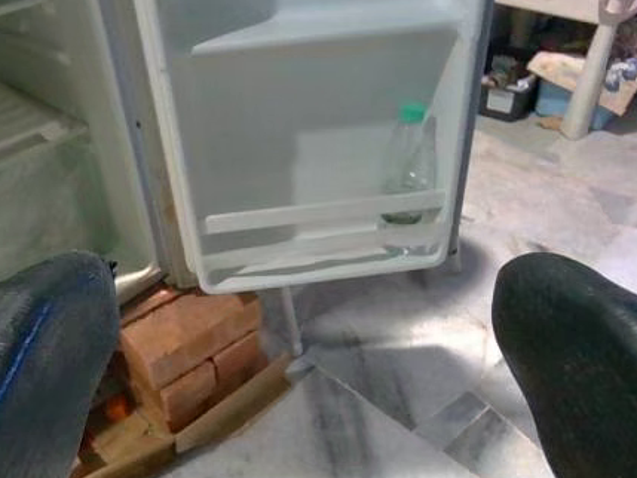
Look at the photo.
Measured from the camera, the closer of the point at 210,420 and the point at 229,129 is the point at 229,129.
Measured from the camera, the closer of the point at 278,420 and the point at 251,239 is the point at 251,239.
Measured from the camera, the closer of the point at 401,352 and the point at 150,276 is the point at 150,276.
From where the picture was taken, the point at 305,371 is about 108 centimetres away.
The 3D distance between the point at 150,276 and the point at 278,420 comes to 32 centimetres.
